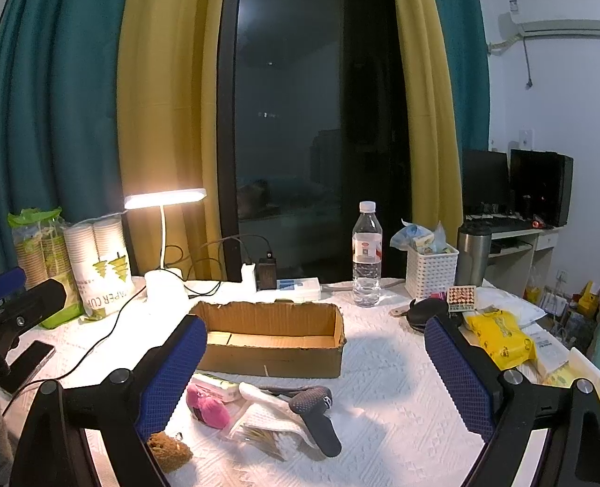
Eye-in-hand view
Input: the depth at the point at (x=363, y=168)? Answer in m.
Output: approx. 1.193 m
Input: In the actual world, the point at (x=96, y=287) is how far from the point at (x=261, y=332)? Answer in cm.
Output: approx. 38.3 cm
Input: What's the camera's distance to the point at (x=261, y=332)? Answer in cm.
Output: approx. 51.8 cm
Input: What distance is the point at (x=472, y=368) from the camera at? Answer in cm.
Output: approx. 7.1 cm
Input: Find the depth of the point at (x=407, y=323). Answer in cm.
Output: approx. 53.1 cm
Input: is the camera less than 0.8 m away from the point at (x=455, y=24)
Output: no
